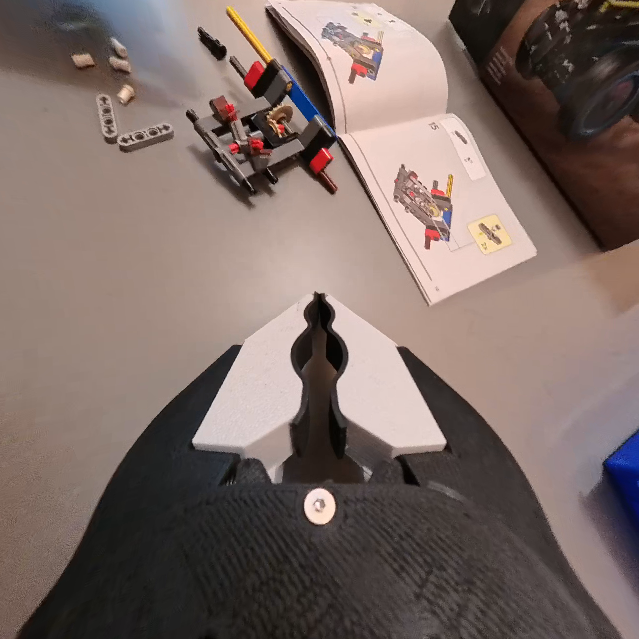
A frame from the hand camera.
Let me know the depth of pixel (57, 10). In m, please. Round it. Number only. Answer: 0.17
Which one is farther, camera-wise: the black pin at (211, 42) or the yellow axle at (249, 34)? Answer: black pin
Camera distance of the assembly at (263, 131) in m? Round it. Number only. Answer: 0.16
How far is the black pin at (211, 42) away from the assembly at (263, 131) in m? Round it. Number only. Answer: 0.09
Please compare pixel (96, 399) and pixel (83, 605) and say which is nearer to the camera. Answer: pixel (83, 605)
